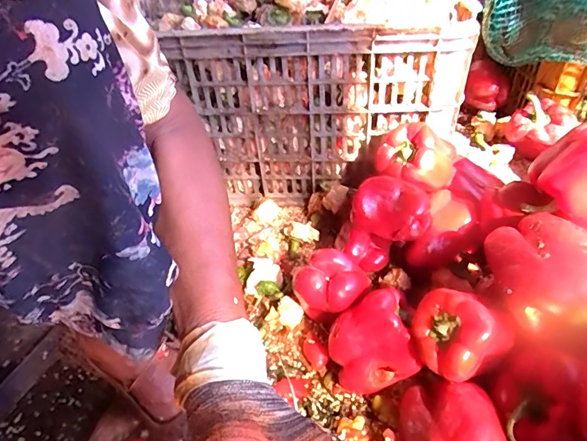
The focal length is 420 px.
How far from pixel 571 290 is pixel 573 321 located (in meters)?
0.027

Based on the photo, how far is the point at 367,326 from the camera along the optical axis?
1.418 ft

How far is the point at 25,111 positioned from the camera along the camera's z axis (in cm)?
11.7

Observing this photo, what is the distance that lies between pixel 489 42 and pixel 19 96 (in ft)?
2.444

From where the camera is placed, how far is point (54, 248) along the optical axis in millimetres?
180

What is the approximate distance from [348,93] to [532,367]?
0.389 m

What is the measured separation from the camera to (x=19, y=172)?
13.3 centimetres

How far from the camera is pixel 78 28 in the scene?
12.1 centimetres

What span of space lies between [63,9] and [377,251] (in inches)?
18.13

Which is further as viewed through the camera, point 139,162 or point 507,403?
point 507,403

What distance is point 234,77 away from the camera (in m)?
0.575

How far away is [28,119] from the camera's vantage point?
0.389ft

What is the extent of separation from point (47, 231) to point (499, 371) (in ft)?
1.296

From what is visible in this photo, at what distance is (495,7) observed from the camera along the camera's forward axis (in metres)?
0.629

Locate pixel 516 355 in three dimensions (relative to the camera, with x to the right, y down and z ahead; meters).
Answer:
(0.205, 0.124, 0.382)

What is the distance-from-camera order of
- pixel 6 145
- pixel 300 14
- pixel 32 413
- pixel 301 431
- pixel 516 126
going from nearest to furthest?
pixel 6 145 < pixel 301 431 < pixel 32 413 < pixel 300 14 < pixel 516 126

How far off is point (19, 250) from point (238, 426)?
0.399 feet

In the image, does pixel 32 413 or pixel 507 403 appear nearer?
pixel 507 403

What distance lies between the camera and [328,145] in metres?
0.635

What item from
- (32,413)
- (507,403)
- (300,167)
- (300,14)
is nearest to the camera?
(507,403)

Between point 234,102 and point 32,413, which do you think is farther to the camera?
point 234,102

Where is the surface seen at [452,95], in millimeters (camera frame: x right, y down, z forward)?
(218, -172, 575)

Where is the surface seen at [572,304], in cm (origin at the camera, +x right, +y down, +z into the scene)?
(24.4, 7.3, 36.4)
